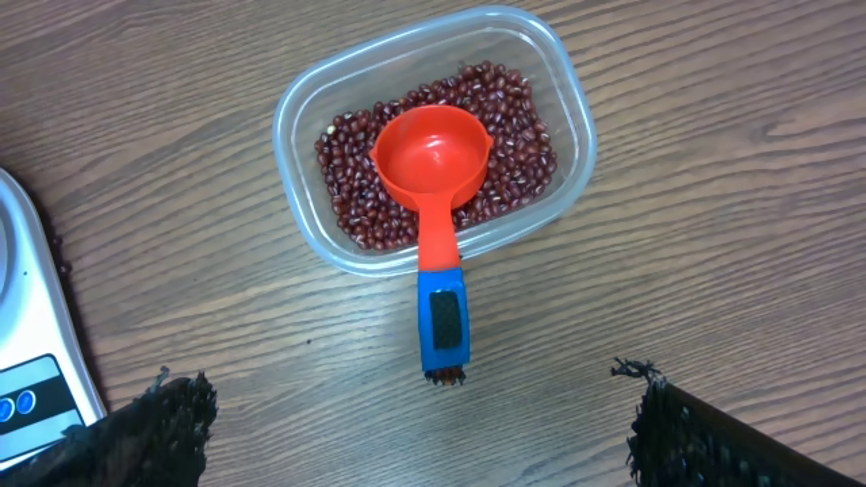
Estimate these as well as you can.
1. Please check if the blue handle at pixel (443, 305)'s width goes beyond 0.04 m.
no
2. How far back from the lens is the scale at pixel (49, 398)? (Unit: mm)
276 mm.
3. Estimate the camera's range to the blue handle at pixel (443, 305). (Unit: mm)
Approximately 201 mm.
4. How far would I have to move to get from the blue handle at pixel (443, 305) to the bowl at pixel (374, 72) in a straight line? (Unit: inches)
It comes to 5.2 in.
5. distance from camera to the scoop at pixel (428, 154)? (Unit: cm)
Depth: 26.6 cm.
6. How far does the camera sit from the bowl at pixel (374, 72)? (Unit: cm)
About 23.8 cm from the camera.
